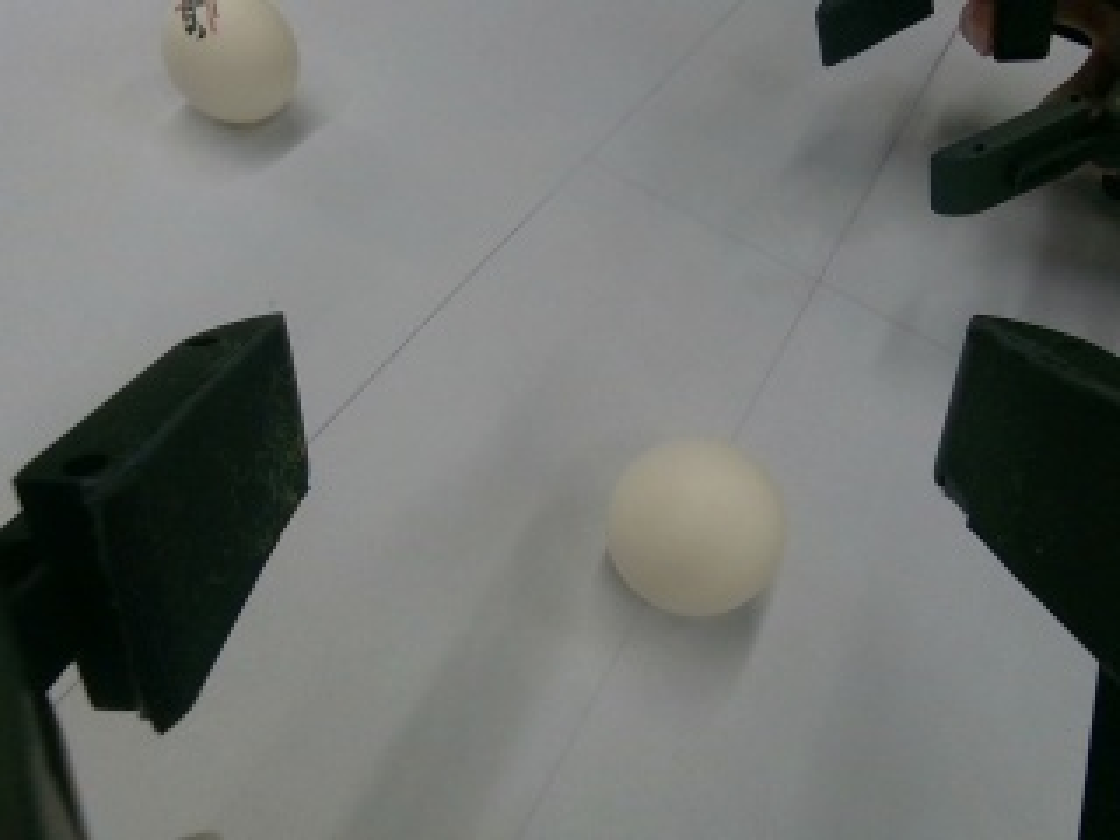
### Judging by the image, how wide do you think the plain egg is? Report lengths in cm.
3.9

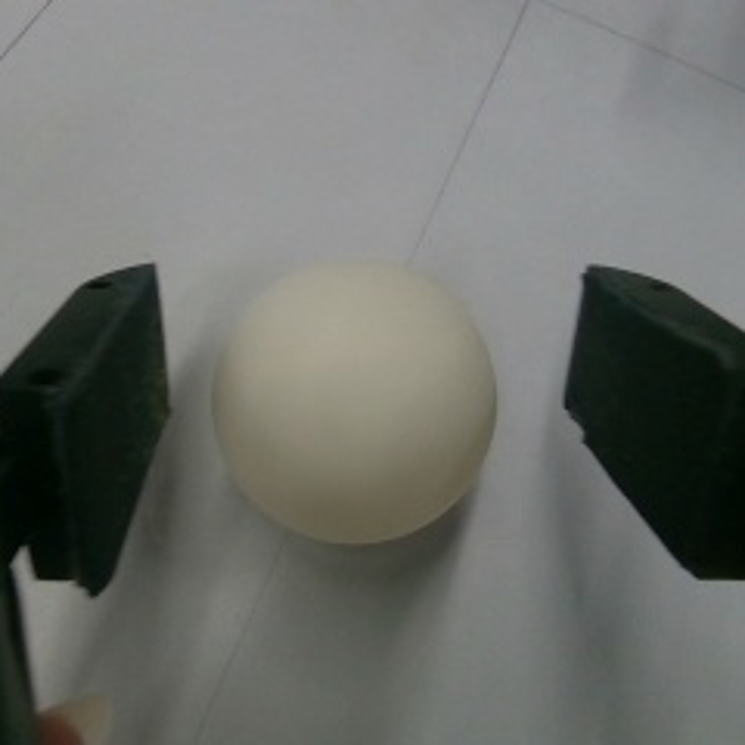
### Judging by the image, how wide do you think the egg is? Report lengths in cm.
3.7

